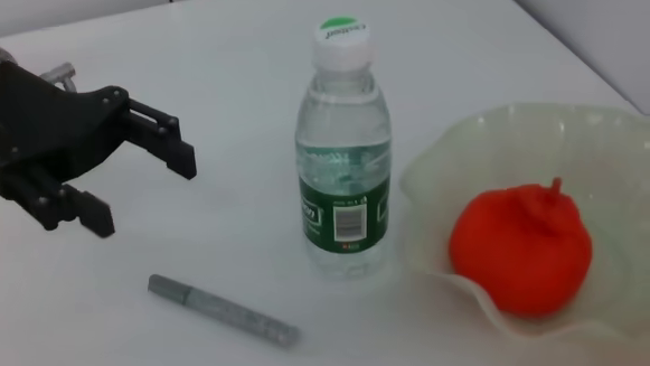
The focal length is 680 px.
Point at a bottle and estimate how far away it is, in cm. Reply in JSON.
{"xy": [345, 160], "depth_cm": 40.6}
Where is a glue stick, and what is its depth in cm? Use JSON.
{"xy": [222, 311], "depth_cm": 45.1}
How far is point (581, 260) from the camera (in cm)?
41.7
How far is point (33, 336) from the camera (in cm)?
46.2
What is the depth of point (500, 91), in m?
0.627
